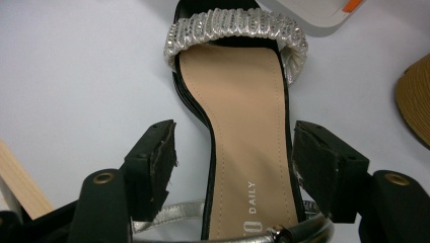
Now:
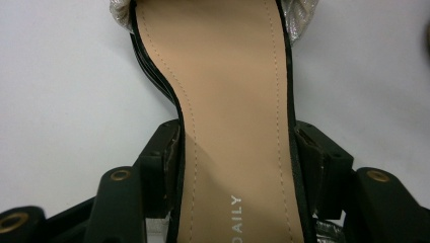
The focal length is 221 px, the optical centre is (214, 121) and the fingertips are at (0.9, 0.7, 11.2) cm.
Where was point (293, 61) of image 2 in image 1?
[289, 98]
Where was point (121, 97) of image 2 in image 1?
[161, 113]
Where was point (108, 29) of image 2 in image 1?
[157, 64]
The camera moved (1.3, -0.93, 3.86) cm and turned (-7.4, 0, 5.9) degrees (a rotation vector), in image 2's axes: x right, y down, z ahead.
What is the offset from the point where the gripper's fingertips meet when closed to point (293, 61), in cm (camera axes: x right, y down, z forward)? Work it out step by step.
In image 1: (289, 98)
Lens distortion: small
Without the rotation = (289, 98) rotated by (7.4, 0, -5.9) degrees = (287, 61)
Shift in x = 287 - 293 = -6 px, too small to triangulate
Depth by eye: about 13.0 cm
Right of the camera = (x - centre x) * depth / focal length = (293 - 214) * 13.0 / 221 = 4.6 cm
Down from the camera = (y - centre y) * depth / focal length = (61 - 121) * 13.0 / 221 = -3.5 cm
From the fingertips = (right, down, depth) - fingertips = (4.6, -3.5, 13.0) - (0.9, 0.7, 11.2) = (3.7, -4.2, 1.8) cm
Between the fingers? no
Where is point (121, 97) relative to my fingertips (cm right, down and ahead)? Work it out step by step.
In image 1: (161, 113)
Lens distortion: small
Without the rotation = (161, 113) rotated by (7.4, 0, -5.9) degrees = (158, 90)
Shift in x = 158 - 121 = 37 px
Pixels from centre = 158 - 214 = -56 px
Depth = (focal length * move right - pixels from centre * move ahead) / shift = (221 * 1.3 - (-56) * 3.86) / 37 = (287.3 - (-216.16)) / 37 = 503.46 / 37 = 13.6 cm
Right of the camera = (x - centre x) * depth / focal length = (121 - 214) * 13.6 / 221 = -5.7 cm
Down from the camera = (y - centre y) * depth / focal length = (97 - 121) * 13.6 / 221 = -1.5 cm
From the fingertips = (right, down, depth) - fingertips = (-5.7, -1.5, 13.6) - (0.9, 0.7, 11.2) = (-6.6, -2.2, 2.4) cm
Between the fingers? no
